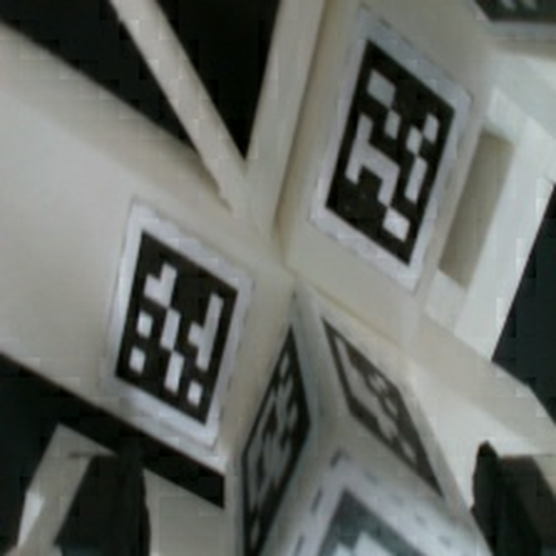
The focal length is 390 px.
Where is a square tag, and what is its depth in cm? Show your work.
Location: (390, 155)
Endpoints: (333, 135), (451, 166)
Apparent size = sqrt((451 - 333)^2 + (166 - 135)^2) = 122 px
True size: about 2.4 cm
Depth = focal length * true size / apparent size = 390 * 2.4 / 122 = 7.7 cm
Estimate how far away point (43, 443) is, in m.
0.194
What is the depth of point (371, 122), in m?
0.076
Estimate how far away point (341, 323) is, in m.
0.081
